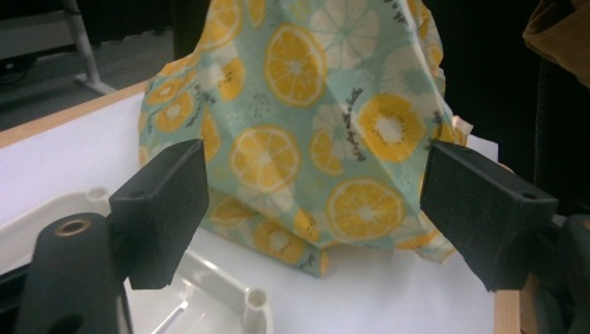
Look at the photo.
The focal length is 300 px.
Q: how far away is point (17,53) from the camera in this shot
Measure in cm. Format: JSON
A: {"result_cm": 135}
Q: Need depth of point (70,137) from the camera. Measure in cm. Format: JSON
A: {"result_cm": 36}
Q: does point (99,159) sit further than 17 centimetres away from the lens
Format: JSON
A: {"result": true}
